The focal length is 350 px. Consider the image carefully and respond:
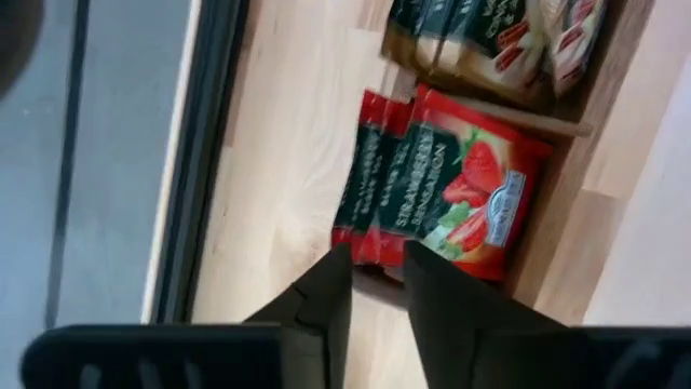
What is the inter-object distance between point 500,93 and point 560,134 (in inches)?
1.06

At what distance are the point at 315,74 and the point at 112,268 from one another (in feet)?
5.59

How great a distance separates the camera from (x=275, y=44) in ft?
0.70

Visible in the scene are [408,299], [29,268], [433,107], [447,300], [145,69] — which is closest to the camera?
[447,300]

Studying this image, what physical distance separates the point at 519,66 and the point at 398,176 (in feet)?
0.21

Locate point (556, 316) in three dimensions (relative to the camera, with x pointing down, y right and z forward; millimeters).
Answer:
(60, 106, 176)

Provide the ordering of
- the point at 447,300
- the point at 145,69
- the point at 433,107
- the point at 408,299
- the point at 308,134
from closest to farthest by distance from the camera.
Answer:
1. the point at 447,300
2. the point at 408,299
3. the point at 433,107
4. the point at 308,134
5. the point at 145,69

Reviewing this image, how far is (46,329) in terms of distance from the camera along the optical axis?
1.70 meters

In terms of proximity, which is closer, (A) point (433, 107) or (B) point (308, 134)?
(A) point (433, 107)

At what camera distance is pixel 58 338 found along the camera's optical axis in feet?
0.12

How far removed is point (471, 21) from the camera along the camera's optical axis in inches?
4.61

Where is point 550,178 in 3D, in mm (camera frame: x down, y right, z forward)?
(-7, 79, 136)

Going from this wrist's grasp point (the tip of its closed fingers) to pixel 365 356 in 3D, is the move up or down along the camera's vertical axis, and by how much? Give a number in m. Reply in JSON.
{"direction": "down", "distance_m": 0.077}

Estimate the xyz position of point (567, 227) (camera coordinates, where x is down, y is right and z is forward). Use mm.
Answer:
(15, 108, 171)

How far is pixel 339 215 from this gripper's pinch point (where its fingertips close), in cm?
3.1

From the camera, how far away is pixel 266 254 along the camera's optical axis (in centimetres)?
22.8

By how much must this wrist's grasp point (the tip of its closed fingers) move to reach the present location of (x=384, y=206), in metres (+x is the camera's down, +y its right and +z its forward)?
(-0.016, 0.004, 0.020)

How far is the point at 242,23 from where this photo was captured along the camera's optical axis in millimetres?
216

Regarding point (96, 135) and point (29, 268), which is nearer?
point (96, 135)

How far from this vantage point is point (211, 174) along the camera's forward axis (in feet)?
0.76

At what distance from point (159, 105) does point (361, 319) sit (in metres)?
1.43

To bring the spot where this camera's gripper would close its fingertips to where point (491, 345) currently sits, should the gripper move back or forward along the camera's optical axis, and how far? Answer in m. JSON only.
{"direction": "back", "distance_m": 0.055}

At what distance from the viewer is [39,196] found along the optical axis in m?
1.64

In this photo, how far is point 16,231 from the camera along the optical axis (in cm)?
171.3

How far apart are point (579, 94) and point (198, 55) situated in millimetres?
203

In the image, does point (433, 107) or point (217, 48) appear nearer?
point (433, 107)

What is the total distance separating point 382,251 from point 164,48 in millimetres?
1491
